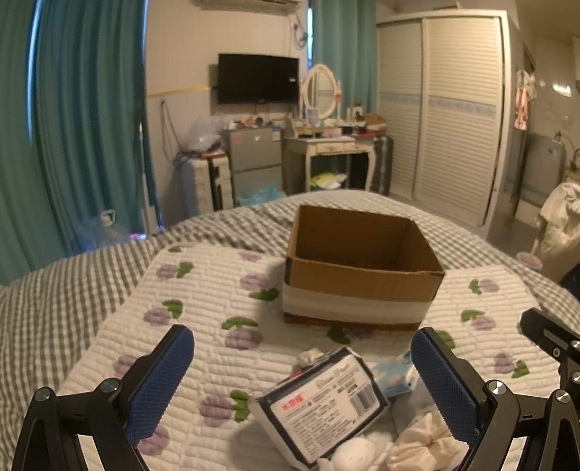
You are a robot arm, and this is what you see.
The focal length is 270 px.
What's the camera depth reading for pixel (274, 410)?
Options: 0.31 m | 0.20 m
0.20 m
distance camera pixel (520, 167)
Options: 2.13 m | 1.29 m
2.13 m
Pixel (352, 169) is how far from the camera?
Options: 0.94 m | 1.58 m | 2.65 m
2.65 m
